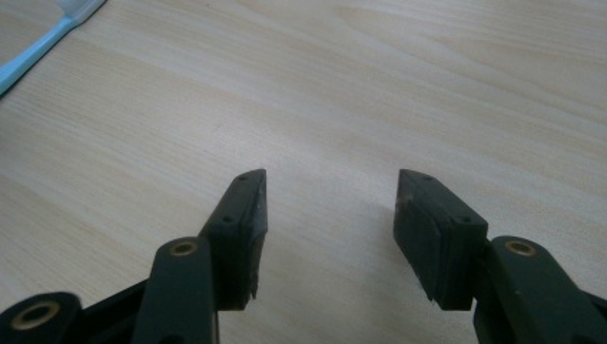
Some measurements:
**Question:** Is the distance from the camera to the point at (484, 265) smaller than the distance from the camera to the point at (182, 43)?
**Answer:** Yes

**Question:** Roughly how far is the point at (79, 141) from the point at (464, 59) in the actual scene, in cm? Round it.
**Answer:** 19

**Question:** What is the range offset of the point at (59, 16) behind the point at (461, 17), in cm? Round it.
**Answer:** 3

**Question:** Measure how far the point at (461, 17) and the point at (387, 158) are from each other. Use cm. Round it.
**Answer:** 8

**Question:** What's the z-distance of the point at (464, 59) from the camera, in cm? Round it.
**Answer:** 15

